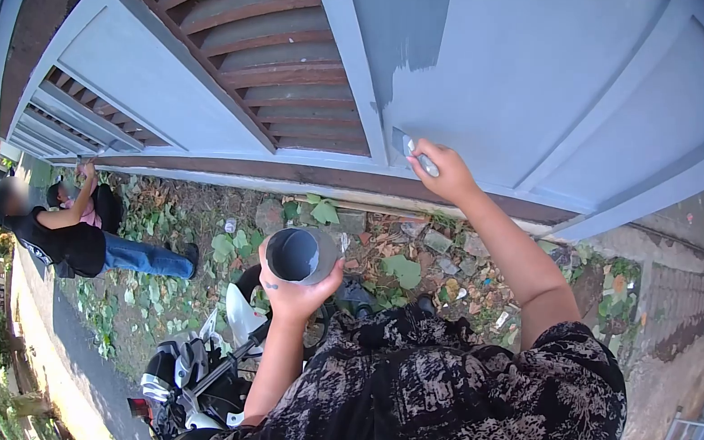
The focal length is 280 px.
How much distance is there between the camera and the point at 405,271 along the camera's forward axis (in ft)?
4.557

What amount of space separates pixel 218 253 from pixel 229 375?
102.0cm

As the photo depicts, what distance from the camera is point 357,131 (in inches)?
30.61

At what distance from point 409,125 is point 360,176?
512mm

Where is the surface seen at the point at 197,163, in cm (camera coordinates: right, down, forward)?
(-90.1, -33.1, 141.4)

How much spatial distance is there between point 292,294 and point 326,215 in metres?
1.041

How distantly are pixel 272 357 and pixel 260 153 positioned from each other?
31.41 inches

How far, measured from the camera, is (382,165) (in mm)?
870

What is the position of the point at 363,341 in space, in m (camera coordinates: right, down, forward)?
(0.018, 0.192, 0.408)

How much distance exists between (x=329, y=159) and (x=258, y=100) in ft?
1.074

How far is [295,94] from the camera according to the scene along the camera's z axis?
25.99 inches

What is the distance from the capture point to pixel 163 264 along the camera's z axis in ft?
4.653

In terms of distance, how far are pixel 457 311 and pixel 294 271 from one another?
124.1 cm

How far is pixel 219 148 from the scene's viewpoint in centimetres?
102.4

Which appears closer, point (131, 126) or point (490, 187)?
point (490, 187)

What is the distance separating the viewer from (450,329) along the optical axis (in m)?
0.409

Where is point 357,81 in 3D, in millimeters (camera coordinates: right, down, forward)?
(9, -268, 488)

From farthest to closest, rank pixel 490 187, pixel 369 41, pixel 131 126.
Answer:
pixel 131 126, pixel 490 187, pixel 369 41

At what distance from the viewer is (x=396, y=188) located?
114.9 cm

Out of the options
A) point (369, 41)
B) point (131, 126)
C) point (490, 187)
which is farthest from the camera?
point (131, 126)

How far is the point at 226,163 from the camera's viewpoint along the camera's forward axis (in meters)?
1.314

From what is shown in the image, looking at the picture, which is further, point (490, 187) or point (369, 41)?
point (490, 187)
